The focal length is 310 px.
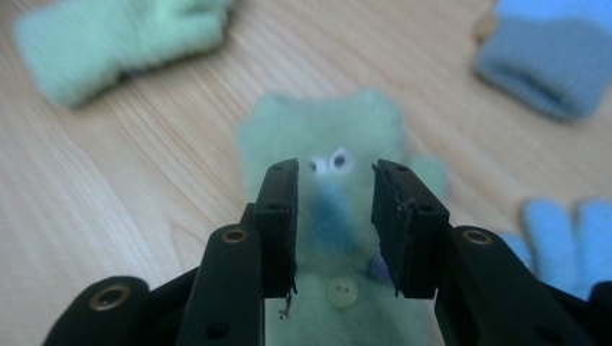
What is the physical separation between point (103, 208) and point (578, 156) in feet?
0.732

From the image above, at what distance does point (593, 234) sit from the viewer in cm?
13.0

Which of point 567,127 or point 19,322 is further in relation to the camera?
point 567,127

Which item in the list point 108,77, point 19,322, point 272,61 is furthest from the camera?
point 272,61

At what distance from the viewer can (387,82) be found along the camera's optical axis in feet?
0.540

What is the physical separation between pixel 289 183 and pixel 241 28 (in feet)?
0.426

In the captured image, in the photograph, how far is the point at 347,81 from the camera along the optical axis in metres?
0.165

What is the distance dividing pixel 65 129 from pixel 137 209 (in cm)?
5.9

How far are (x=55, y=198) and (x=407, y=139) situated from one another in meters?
0.164

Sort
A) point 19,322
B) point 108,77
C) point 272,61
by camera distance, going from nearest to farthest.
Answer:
point 19,322, point 108,77, point 272,61

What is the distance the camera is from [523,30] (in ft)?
0.528

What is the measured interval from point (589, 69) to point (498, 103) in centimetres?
4.0

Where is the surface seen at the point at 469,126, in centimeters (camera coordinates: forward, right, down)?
(15.6, 8.2, -2.3)

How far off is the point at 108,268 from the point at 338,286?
97mm

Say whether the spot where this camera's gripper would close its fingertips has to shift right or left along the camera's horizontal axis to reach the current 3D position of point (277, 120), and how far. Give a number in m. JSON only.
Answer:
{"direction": "left", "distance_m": 0.020}

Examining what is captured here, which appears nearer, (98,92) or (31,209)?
(31,209)

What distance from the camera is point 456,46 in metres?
0.175

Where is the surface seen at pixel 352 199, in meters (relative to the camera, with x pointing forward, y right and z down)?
(0.103, 0.016, 0.009)

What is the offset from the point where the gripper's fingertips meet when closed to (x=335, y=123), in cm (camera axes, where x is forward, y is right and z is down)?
(0.4, 0.2, -2.5)

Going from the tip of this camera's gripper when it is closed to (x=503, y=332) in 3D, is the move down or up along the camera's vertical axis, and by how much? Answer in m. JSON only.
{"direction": "down", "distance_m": 0.017}

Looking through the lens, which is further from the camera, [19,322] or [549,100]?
[549,100]

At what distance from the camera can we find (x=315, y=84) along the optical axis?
163 millimetres

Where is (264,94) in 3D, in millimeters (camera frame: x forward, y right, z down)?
(161, -21, -40)

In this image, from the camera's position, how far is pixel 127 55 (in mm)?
145

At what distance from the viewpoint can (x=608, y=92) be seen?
165 millimetres

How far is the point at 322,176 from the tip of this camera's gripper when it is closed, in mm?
10

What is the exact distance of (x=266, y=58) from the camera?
0.169 meters
